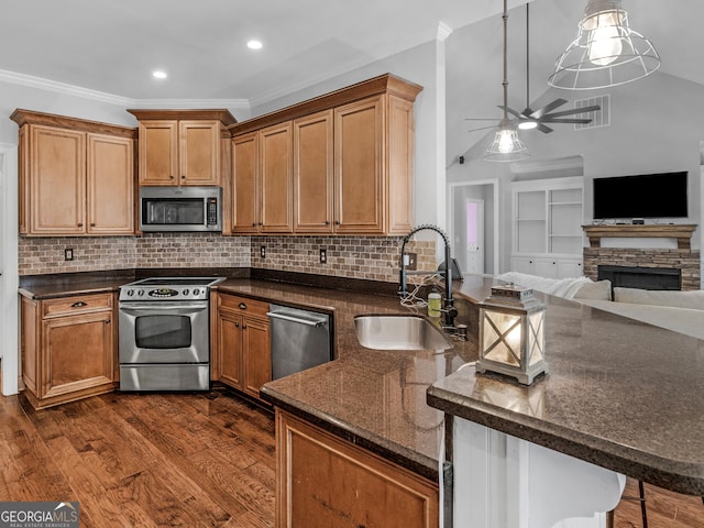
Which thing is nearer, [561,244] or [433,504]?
[433,504]

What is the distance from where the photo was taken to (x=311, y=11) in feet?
8.78

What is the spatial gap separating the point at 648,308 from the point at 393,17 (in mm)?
2259

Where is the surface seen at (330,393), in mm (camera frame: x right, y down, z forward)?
(-61, 368, 1230)

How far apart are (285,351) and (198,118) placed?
2.33 metres

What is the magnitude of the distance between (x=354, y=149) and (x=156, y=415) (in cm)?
242

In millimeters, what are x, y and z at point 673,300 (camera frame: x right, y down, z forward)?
(1827, 209, 2455)

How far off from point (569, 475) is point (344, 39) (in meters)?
3.08

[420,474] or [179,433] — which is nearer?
[420,474]

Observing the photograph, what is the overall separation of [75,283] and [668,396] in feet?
14.5

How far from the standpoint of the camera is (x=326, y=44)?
314 cm

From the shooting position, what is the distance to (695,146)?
19.8 ft

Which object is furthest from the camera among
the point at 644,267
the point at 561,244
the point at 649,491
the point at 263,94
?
the point at 561,244

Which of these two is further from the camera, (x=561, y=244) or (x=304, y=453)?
(x=561, y=244)

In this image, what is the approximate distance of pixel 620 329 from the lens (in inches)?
49.9

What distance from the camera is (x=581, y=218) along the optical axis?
25.4 feet

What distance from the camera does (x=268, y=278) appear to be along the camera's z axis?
4285 millimetres

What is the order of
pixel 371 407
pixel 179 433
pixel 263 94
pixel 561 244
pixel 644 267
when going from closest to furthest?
pixel 371 407, pixel 179 433, pixel 263 94, pixel 644 267, pixel 561 244

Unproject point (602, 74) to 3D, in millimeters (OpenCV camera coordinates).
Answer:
(4097, -3106, 7078)

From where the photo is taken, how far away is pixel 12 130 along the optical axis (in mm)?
3654

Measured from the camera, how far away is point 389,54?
322 centimetres

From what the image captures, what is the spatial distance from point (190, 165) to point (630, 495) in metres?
3.99

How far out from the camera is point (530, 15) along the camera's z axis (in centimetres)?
446
